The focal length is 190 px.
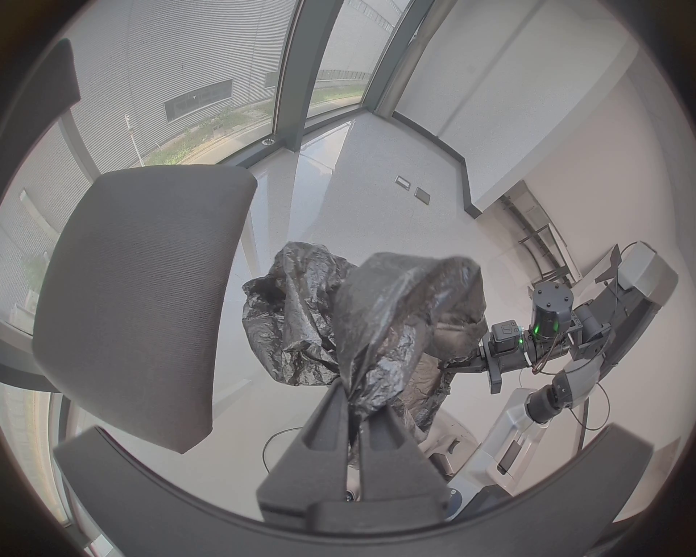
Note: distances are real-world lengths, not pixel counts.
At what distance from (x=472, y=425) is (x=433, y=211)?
1.266 meters

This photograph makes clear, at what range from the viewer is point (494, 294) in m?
1.108

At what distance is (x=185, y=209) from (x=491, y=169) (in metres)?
2.003

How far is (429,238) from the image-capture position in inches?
41.03

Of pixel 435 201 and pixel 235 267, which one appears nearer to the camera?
pixel 235 267

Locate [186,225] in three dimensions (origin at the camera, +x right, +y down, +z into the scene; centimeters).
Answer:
(-19.2, -6.4, 17.4)

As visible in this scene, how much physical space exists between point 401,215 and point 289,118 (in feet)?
2.746

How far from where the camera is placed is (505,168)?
1064 millimetres

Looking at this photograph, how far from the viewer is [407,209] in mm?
1085

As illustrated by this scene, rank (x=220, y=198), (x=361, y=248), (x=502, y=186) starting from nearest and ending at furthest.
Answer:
(x=220, y=198) < (x=361, y=248) < (x=502, y=186)

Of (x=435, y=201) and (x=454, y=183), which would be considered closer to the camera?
(x=435, y=201)

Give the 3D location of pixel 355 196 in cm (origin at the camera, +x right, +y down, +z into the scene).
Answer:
(3.6, -44.4, 96.3)

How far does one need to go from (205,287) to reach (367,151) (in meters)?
1.473

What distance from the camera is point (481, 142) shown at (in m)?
1.619

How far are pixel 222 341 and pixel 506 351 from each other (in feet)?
2.282

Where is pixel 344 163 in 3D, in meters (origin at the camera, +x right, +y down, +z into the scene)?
(-0.024, -0.726, 1.067)

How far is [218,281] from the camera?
17.6 centimetres

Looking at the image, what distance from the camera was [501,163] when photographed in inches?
44.51

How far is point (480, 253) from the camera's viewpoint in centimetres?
122.8

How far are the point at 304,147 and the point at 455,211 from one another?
1.211 meters

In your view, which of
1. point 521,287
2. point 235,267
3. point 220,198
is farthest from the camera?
point 521,287

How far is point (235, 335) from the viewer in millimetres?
526

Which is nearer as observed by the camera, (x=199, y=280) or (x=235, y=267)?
(x=199, y=280)
